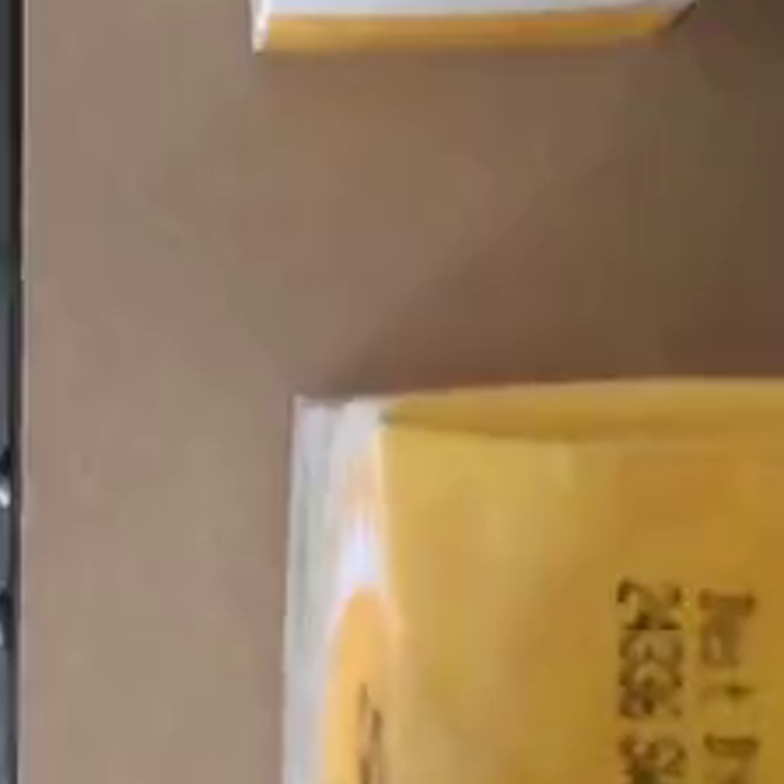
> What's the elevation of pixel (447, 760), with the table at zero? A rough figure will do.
approx. 13 cm
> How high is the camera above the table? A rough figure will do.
approx. 27 cm
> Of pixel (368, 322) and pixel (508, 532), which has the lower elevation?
pixel (368, 322)
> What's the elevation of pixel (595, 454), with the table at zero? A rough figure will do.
approx. 13 cm
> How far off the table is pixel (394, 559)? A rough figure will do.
approx. 13 cm
